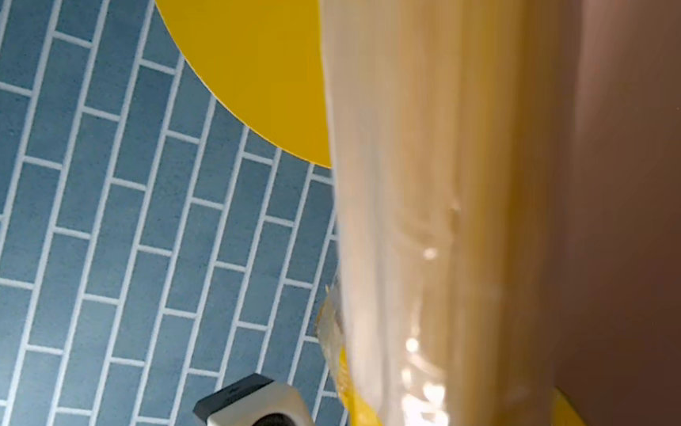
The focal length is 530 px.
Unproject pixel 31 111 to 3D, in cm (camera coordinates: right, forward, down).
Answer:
(-30.8, 62.6, -10.0)

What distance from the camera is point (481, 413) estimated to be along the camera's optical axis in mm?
61

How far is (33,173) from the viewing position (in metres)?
0.636

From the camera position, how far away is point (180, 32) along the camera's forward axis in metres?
0.234

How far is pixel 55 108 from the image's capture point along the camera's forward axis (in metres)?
0.628

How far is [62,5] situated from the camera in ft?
2.015

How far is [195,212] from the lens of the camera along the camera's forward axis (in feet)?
2.174

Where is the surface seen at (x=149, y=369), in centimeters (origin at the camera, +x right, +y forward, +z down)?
(-21.1, 68.7, 16.9)

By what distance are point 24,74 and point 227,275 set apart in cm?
28.3

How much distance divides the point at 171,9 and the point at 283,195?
0.444 m

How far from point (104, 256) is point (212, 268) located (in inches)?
4.41

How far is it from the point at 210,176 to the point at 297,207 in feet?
0.340

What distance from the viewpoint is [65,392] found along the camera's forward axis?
0.679 m

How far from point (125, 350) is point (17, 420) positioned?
0.410 ft

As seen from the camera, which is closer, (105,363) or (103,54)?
(103,54)

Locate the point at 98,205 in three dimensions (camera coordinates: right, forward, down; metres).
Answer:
(-0.253, 0.649, -0.009)

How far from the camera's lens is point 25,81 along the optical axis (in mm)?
621

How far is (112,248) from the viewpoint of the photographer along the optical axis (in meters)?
0.658

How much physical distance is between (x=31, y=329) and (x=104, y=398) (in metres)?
0.105
